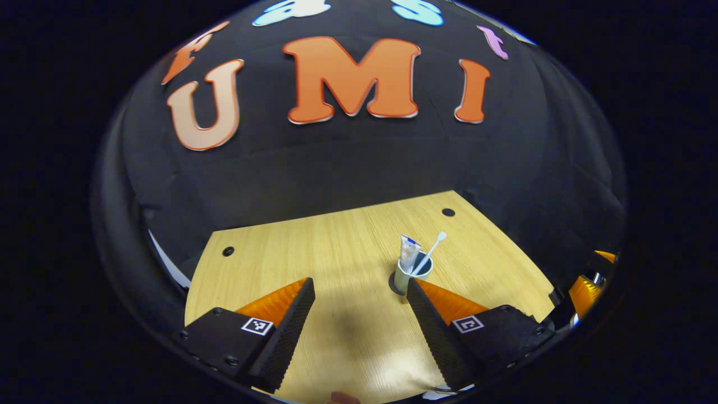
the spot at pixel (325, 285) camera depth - 38.4 centimetres.
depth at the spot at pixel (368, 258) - 45.0 centimetres.
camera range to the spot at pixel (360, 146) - 45.6 centimetres.
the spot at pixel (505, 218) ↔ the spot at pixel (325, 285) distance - 111.2 centimetres.
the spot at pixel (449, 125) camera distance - 47.6 centimetres.
